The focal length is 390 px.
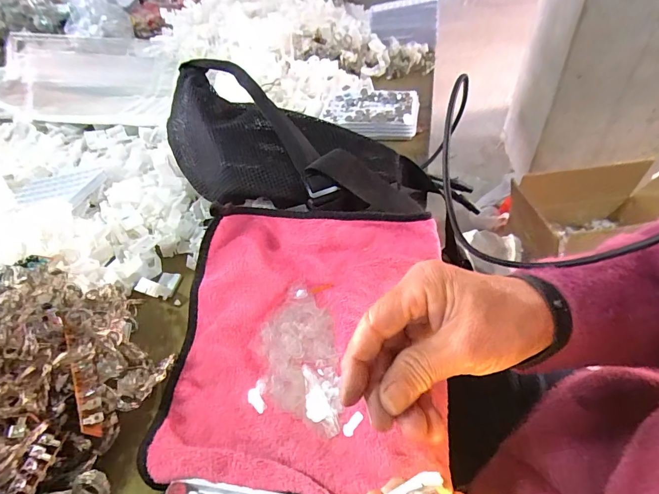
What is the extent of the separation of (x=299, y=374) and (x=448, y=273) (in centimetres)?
13.9

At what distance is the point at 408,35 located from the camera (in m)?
0.74

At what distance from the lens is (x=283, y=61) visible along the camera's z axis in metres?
0.63

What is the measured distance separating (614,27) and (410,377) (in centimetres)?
141.6

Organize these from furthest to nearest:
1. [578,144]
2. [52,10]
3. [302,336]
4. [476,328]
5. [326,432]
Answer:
[578,144] → [52,10] → [302,336] → [326,432] → [476,328]

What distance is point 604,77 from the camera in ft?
4.07

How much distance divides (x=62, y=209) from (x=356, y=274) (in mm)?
302

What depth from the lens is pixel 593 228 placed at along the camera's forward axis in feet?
4.14

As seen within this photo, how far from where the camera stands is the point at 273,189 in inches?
15.07

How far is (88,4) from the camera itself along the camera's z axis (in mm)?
717

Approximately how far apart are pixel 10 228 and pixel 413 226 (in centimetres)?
38.3

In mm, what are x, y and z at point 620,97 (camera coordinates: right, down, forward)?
(953, -487, 1262)

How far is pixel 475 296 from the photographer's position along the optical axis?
220 millimetres

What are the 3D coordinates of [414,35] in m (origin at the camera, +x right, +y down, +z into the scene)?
(0.164, -0.404, 0.743)

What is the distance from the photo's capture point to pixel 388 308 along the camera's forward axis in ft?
0.75

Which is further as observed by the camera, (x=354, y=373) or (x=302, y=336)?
(x=302, y=336)

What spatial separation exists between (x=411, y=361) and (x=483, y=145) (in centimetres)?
179.4

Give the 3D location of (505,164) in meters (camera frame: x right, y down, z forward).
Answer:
(0.811, -0.378, 1.780)

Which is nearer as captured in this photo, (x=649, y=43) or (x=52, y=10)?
(x=52, y=10)

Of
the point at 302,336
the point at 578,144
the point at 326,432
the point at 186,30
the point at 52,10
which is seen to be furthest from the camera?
the point at 578,144

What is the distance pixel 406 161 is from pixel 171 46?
54.7 cm

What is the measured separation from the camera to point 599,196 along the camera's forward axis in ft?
3.87

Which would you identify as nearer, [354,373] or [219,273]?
[354,373]
